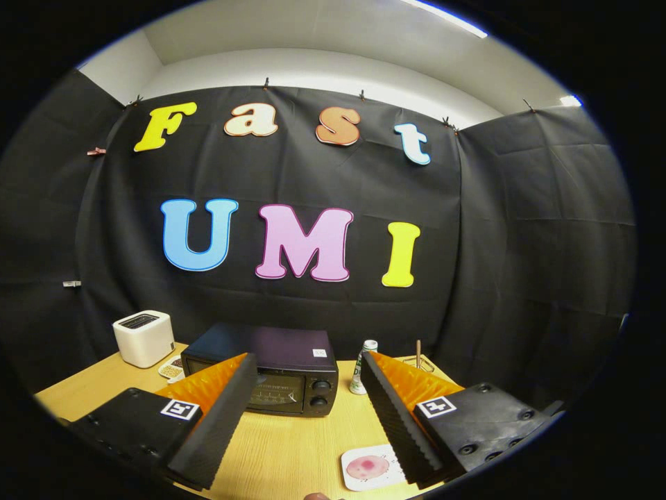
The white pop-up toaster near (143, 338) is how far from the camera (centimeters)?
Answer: 43.1
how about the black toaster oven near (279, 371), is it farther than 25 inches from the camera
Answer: No.
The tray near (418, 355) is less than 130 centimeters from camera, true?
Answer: Yes.
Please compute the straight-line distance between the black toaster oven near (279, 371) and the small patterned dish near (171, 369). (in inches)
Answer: 16.1
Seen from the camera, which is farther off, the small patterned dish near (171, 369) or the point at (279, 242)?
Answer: point at (279, 242)
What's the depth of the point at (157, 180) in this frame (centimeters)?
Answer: 69.3
